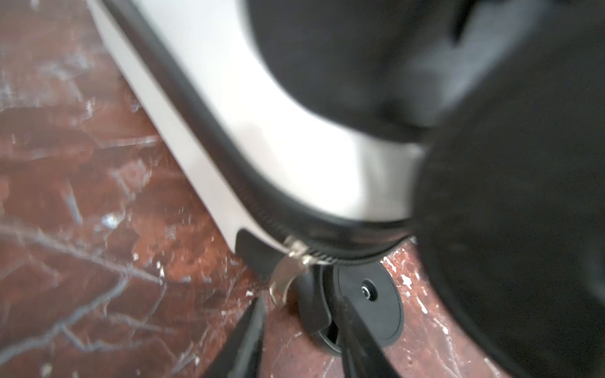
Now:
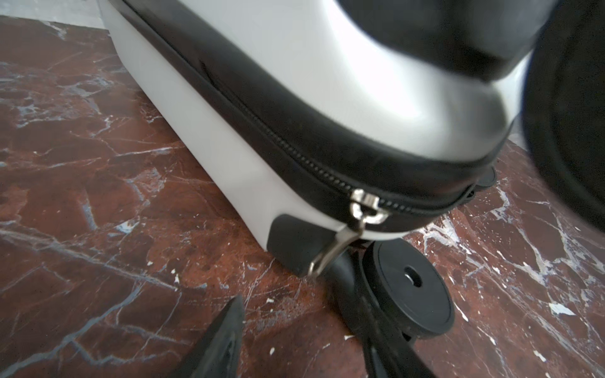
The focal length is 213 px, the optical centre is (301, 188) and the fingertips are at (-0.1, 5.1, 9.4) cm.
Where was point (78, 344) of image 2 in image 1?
[69, 332]
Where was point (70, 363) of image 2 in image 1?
[62, 350]
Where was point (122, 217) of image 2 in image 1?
[108, 211]
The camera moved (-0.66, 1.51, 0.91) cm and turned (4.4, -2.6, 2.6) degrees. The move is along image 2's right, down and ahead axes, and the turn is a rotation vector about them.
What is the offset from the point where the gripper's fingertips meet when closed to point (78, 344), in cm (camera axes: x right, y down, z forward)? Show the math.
Match in image 1: (69, 332)
Lens distortion: small
With the camera's turn undone = (69, 332) rotated by (-4.4, 2.6, -2.6) degrees = (84, 360)
Parallax in y = 360 - 344 = 16 px
Pixels from centre = 360 - 188 = 172 px
Depth = (focal length * move down - pixels from centre * move ahead) / parallax = (213 * 1.51 - 172 * 0.91) / 16 = (321.63 - 156.52) / 16 = 165.11 / 16 = 10.3 cm
Right of the camera ~ -10.9 cm
Down from the camera ~ 7.1 cm
Offset = (right, down, depth) - fingertips = (-10.9, 7.1, 10.3) - (-0.1, 5.1, 9.4) = (-10.8, 2.0, 0.9) cm
If I closed now, would that point be between the fingertips? no
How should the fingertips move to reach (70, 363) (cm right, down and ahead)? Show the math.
Match in image 1: (62, 350)
Lens distortion: small
With the camera's turn undone = (62, 350) rotated by (-4.4, 2.6, -2.6) degrees = (76, 379)
Parallax in y = 379 - 363 = 16 px
Pixels from centre = 379 - 188 = 191 px
Depth = (focal length * move down - pixels from centre * move ahead) / parallax = (213 * 1.51 - 191 * 0.91) / 16 = (321.63 - 173.81) / 16 = 147.82 / 16 = 9.2 cm
Right of the camera ~ -10.0 cm
Down from the camera ~ 7.2 cm
Offset = (right, down, depth) - fingertips = (-10.0, 7.2, 9.2) - (-0.1, 5.1, 9.4) = (-9.9, 2.1, -0.2) cm
If I closed now, would that point be between the fingertips? no
